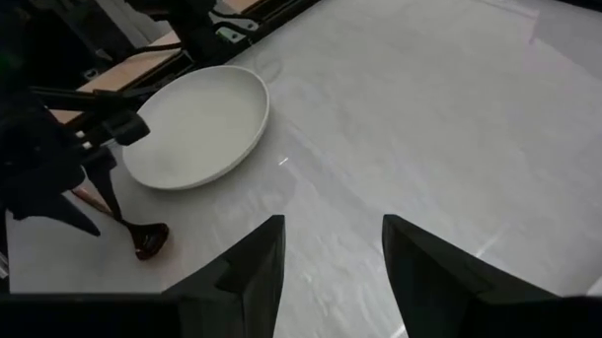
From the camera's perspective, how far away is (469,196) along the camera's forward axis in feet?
0.930

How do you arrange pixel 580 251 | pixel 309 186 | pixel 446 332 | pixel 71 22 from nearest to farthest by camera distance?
pixel 446 332 → pixel 580 251 → pixel 309 186 → pixel 71 22

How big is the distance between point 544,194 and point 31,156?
44.1cm

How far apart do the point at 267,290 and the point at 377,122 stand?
306 millimetres

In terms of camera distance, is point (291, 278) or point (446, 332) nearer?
point (446, 332)

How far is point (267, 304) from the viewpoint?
0.252 feet

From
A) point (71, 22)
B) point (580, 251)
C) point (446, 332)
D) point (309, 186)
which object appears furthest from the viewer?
point (71, 22)

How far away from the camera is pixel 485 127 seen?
1.045 ft

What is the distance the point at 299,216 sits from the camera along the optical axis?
0.315 meters

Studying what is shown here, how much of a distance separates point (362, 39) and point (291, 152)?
20.7 cm

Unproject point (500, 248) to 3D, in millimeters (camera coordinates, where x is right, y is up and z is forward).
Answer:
(161, -64, 253)

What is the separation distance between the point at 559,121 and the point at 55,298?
38.9 centimetres

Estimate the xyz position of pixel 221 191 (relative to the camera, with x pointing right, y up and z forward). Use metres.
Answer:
(-0.088, -0.025, 0.355)

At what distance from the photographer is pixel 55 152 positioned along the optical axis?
0.282 metres

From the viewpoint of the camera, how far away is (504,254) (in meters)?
0.250

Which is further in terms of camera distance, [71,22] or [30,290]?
[71,22]

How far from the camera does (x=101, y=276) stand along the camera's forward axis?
0.331 metres

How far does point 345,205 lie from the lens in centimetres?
30.9

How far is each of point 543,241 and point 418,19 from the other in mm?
332

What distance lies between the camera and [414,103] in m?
0.358

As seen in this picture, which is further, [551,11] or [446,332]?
[551,11]

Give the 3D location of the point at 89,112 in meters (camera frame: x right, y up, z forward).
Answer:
(-0.315, 0.084, 0.475)

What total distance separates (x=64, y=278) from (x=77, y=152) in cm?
14.7
